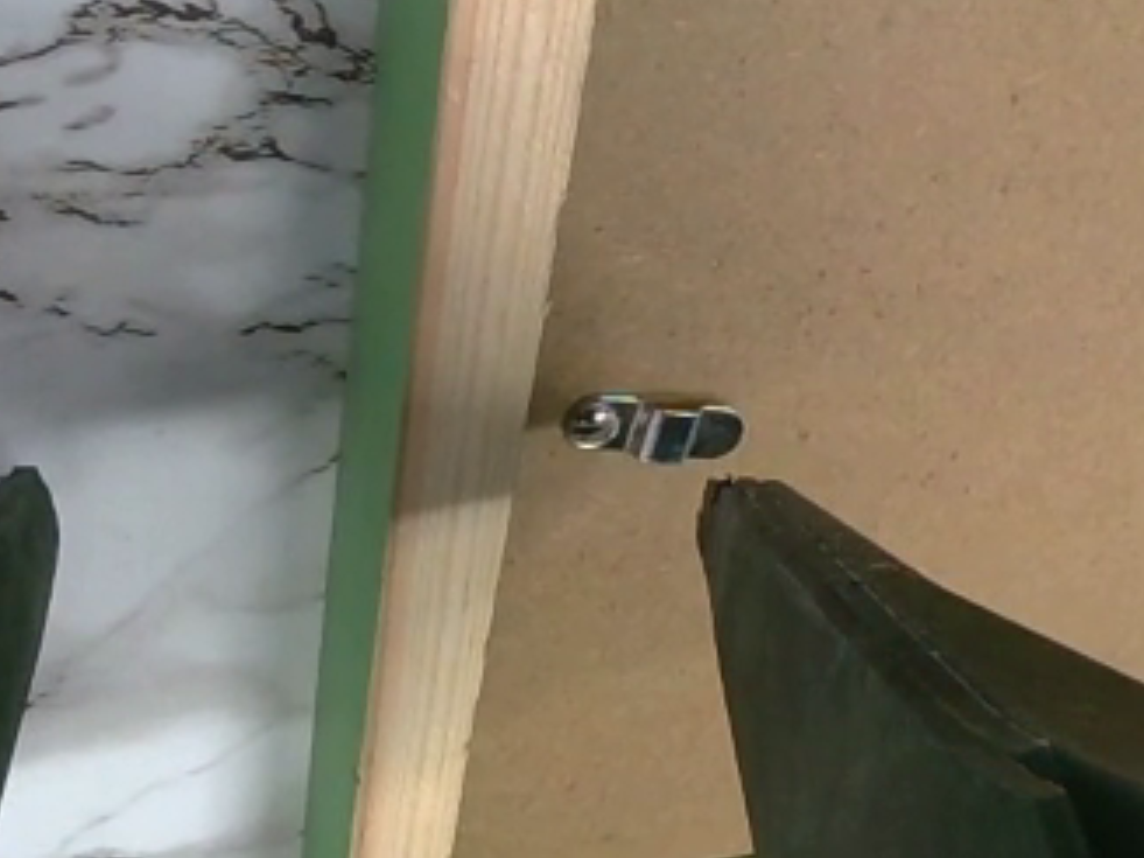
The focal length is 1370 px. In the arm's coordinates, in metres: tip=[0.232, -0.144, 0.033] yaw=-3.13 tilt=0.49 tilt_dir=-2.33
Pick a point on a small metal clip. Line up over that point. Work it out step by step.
Small metal clip: pixel (613, 421)
Where the gripper would land: (367, 478)
Gap right in the picture ≈ 0.035 m
Gap up in the picture ≈ -0.005 m, after correcting for the viewing angle (in raw pixels, the point is above the landing spot)
Picture right, in the arm's axes = (cos(yaw), sin(yaw)) = (cos(-3.13), sin(-3.13)) = (-1.000, -0.012)
Picture up, in the arm's axes = (-sin(yaw), cos(yaw)) = (0.012, -1.000)
Move = gap right × picture right + gap up × picture up = 0.035 × (-1.000, -0.012) + (-0.005) × (0.012, -1.000) = (-0.035, 0.005) m
New position = tip + move = (0.232, -0.144) + (-0.035, 0.005) = (0.197, -0.139) m
Distance to move = √((-0.035)² + 0.005²) = 0.035 m
Lined up already (within 0.02 m)? 0.035 ≥ 0.02, so no
